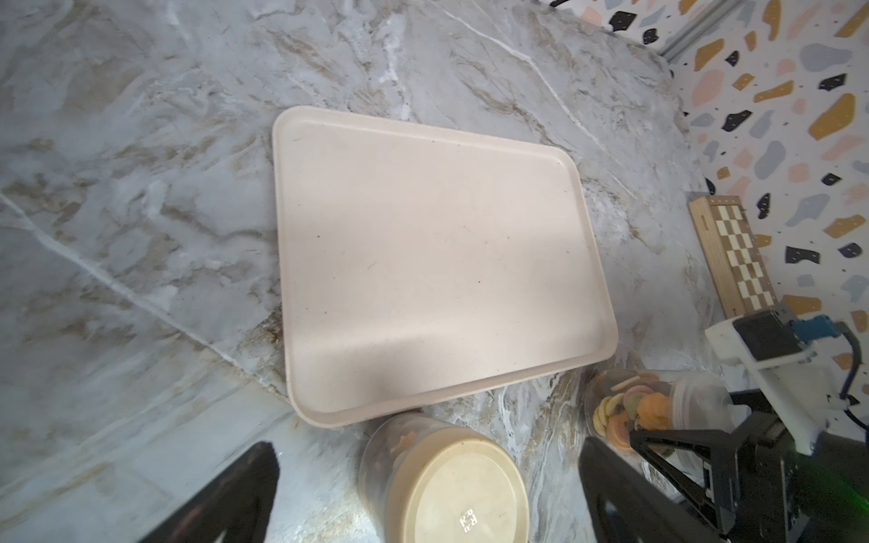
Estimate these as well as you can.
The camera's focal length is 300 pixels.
Is the open jar at (696, 399) rightward of where the gripper currently is? Yes or no? -> Yes.
Would the gripper still be short of the open jar at (696, 399) after advancing 0.3 metres in the direction it points? Yes or no? -> No.
